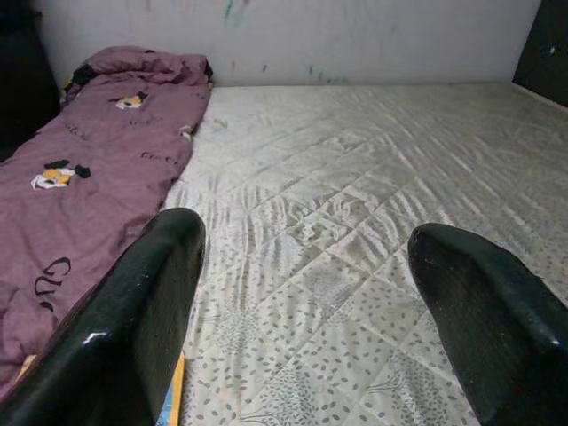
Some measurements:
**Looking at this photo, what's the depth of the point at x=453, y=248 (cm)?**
8.1 cm

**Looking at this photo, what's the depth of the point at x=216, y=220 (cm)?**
70.9 cm

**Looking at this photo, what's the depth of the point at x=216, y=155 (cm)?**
93.5 cm

